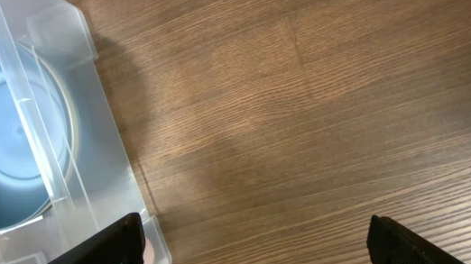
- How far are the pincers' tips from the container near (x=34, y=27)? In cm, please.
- 29.9 centimetres
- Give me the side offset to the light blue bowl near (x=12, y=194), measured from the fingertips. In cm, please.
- 29.2 centimetres left
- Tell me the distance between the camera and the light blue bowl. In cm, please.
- 33.5 centimetres
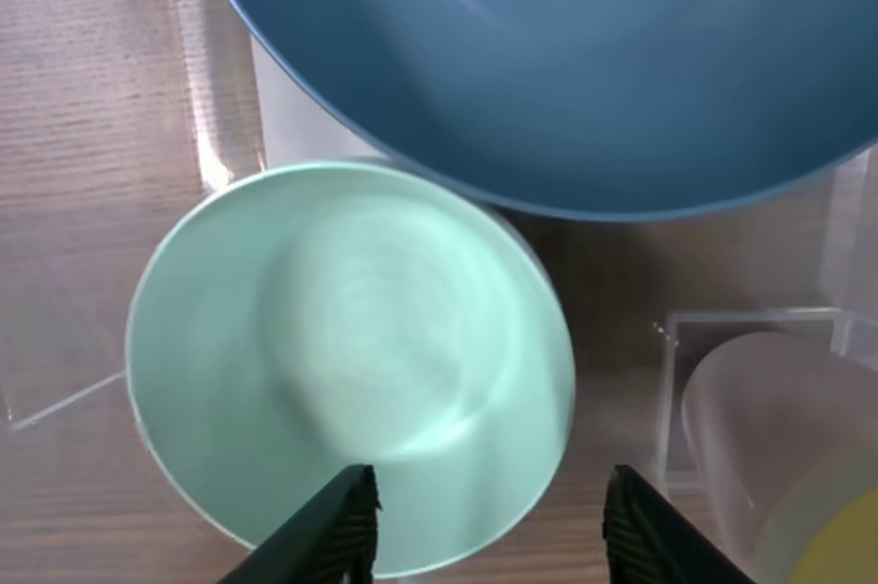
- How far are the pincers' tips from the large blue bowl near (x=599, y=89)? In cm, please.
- 12.5 centimetres
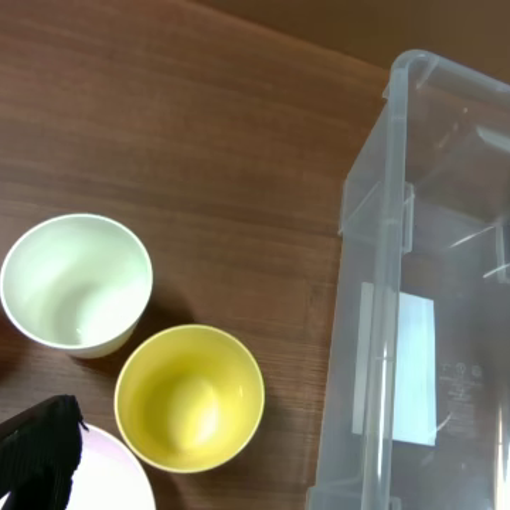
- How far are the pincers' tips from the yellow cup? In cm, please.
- 23.5 centimetres
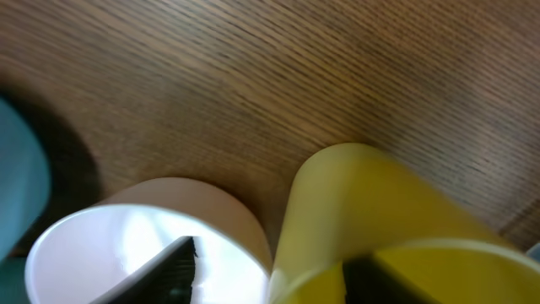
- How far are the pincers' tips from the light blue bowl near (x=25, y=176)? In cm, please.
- 12.8 centimetres
